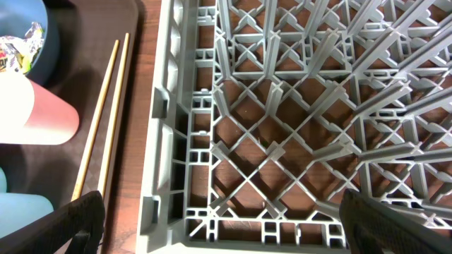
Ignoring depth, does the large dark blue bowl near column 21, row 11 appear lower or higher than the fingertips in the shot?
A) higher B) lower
A) higher
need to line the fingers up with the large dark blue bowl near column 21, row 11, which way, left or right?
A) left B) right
A) left
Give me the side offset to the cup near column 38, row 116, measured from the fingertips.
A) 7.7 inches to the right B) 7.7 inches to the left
B) 7.7 inches to the left
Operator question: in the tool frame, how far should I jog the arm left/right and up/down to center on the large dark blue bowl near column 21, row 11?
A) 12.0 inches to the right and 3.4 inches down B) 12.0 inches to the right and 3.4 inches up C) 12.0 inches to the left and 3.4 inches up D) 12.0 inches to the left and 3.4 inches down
C) 12.0 inches to the left and 3.4 inches up
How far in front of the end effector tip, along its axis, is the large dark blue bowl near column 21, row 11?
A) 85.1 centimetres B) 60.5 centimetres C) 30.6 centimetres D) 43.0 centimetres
C) 30.6 centimetres
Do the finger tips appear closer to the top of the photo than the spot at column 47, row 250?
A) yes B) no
A) yes
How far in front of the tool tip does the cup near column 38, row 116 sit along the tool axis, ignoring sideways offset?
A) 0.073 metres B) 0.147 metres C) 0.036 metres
B) 0.147 metres
